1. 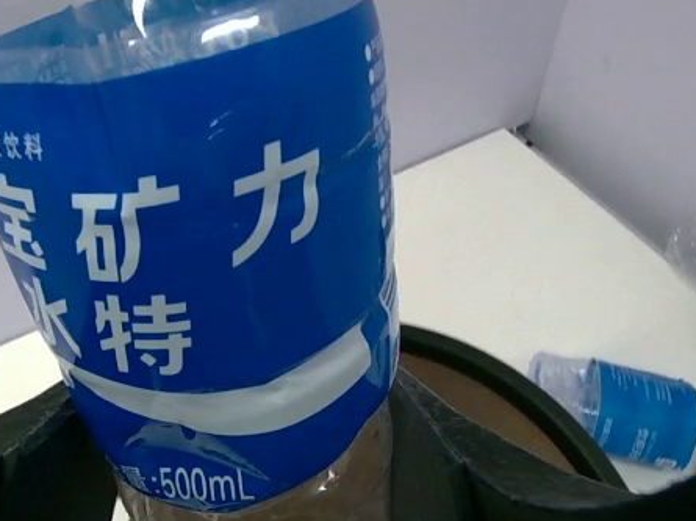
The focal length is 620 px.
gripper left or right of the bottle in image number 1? Left.
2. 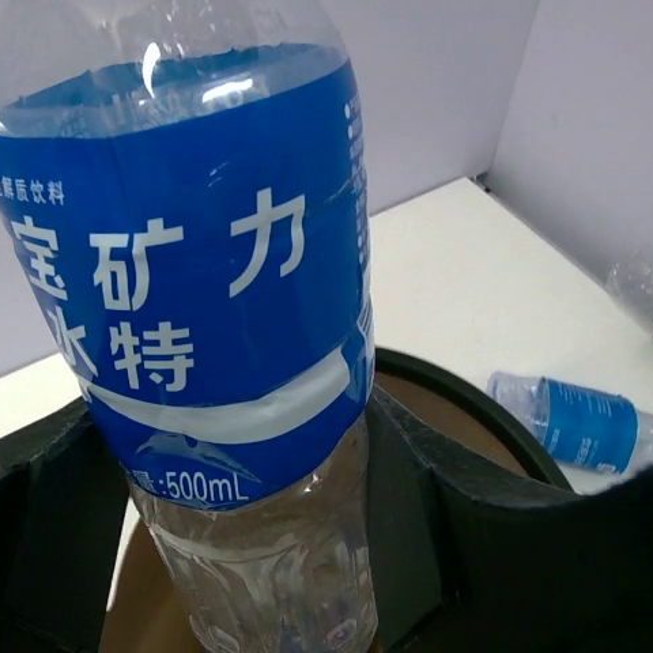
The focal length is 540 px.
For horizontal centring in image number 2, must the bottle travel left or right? Left.
